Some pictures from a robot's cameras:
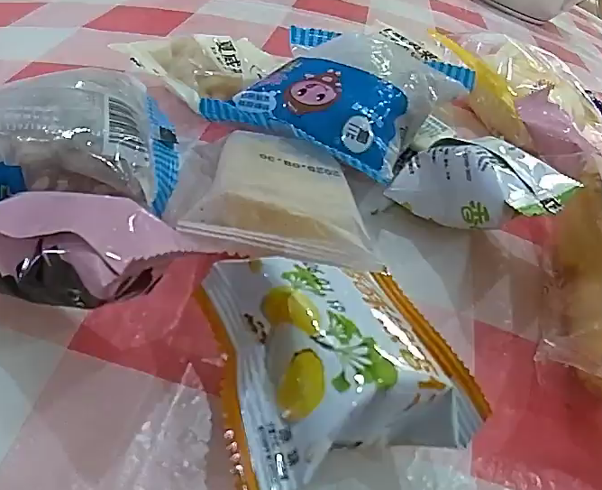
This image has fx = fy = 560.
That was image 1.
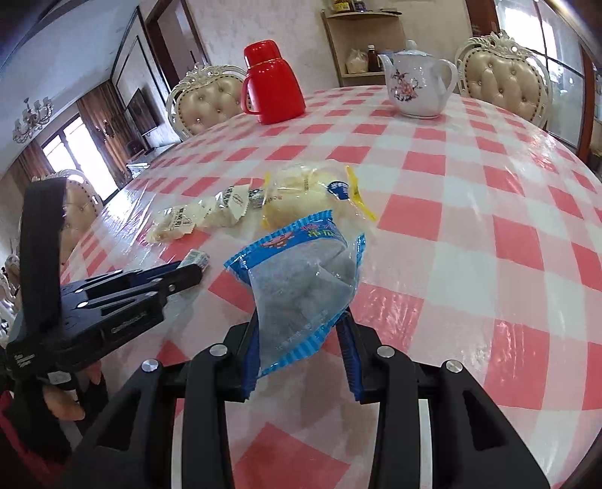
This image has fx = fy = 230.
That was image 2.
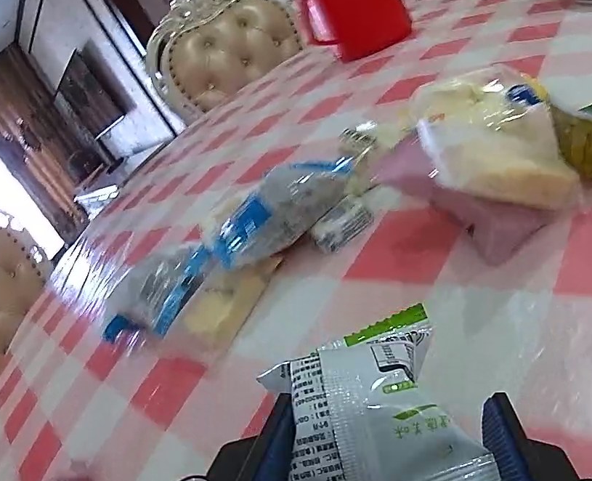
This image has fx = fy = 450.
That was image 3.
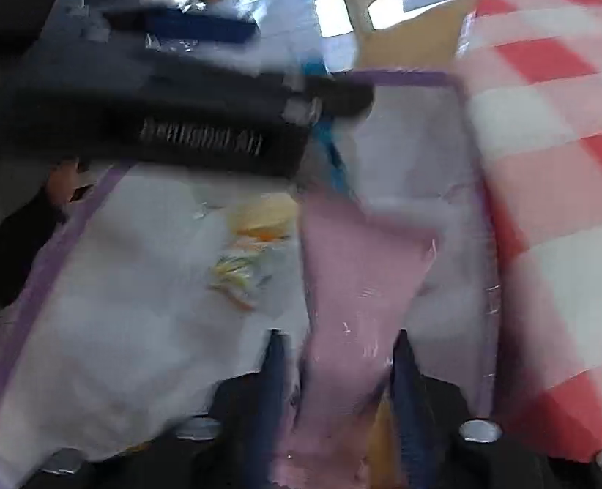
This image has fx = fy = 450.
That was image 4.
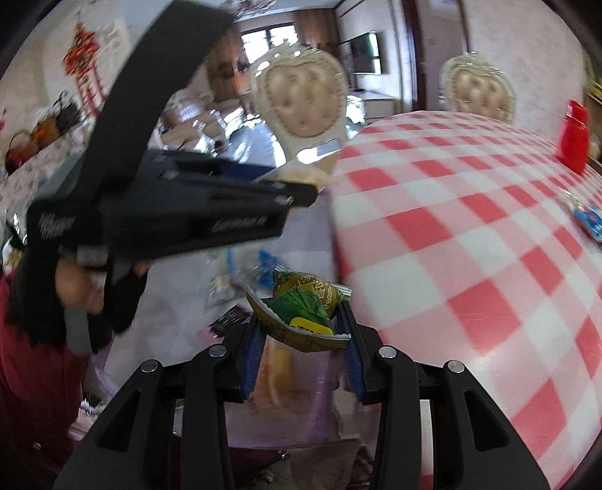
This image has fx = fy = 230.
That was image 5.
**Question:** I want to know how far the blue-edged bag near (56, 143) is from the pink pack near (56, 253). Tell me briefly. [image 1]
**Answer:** Somewhere around 0.050 m.

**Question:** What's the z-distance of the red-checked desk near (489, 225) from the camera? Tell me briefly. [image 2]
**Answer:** About 0.162 m from the camera.

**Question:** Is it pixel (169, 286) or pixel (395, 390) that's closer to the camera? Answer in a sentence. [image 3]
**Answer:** Pixel (395, 390) is in front.

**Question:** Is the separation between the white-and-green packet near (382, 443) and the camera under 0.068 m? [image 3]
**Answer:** No

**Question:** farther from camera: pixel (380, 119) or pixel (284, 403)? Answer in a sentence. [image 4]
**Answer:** I think pixel (380, 119).

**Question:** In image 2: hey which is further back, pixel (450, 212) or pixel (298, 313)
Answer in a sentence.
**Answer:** My answer is pixel (450, 212).

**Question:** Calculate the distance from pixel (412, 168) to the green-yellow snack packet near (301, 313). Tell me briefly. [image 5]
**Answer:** Estimated: 0.307 m.

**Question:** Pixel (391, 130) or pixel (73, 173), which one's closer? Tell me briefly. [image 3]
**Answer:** pixel (391, 130)

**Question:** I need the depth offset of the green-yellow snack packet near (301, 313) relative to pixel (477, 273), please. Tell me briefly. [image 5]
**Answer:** Around -0.060 m, I think.

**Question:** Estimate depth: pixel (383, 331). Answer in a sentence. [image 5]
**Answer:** That's 0.149 m.

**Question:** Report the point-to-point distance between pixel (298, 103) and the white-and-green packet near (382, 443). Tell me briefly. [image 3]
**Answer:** approx 0.545 m

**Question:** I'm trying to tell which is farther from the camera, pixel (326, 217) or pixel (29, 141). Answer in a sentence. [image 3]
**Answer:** Pixel (29, 141), it's more distant.

